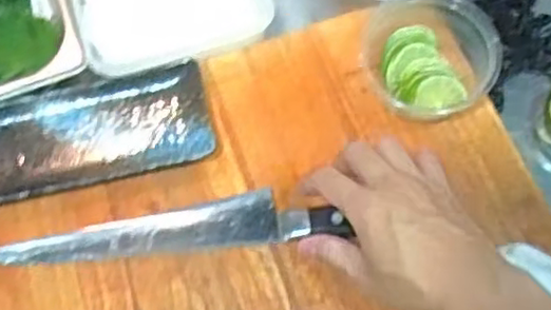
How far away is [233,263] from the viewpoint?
1.751ft

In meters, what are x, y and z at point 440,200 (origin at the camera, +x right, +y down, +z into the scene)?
(0.104, 0.028, 0.459)

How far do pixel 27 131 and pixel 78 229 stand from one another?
0.09 m

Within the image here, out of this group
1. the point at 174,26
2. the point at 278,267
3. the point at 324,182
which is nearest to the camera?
the point at 324,182

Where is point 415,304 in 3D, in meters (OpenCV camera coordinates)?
(0.084, 0.089, 0.441)

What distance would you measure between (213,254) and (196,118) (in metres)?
0.11

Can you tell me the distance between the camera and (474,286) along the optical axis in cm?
42.1

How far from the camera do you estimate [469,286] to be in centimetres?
42.2

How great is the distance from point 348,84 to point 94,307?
265 mm

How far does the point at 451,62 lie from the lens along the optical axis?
588 millimetres

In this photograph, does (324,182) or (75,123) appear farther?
(75,123)

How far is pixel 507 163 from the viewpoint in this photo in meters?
0.56

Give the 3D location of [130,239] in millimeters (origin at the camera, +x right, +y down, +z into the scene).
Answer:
(-111, 64, 537)

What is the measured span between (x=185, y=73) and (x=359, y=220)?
19.9 centimetres

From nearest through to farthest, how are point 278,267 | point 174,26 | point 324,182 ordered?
point 324,182, point 278,267, point 174,26

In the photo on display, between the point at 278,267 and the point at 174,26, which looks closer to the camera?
the point at 278,267

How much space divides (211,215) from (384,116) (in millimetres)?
161

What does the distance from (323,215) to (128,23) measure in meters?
0.23

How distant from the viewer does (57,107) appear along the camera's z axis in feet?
1.85

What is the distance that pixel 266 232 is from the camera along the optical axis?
537 millimetres

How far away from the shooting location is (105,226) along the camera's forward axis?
21.44 inches

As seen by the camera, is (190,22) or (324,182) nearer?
(324,182)

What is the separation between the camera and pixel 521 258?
0.51 metres
